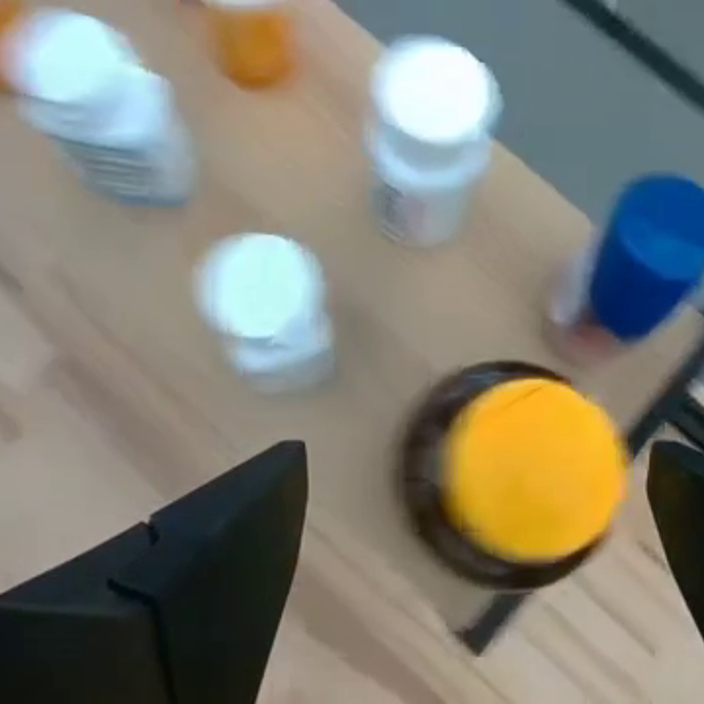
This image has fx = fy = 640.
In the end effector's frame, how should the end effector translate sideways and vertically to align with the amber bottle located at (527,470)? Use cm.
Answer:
Right 1.5 cm and down 2.9 cm.
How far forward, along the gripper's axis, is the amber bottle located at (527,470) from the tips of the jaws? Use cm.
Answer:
About 4.6 cm.
